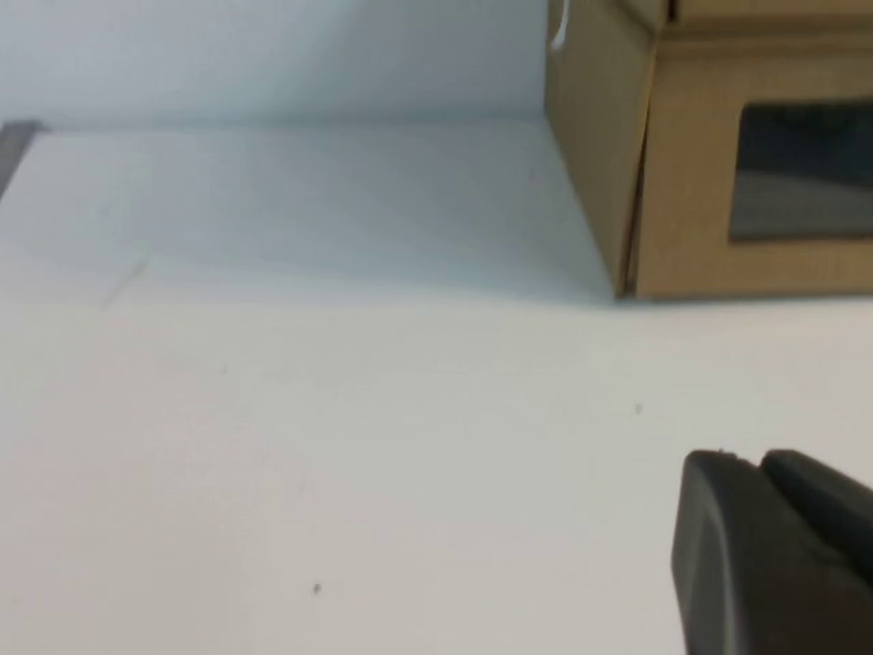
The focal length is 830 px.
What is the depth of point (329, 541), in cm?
31.6
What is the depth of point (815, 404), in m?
0.374
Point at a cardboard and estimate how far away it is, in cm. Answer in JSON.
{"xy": [632, 88], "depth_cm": 41.1}
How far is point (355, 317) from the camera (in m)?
0.452
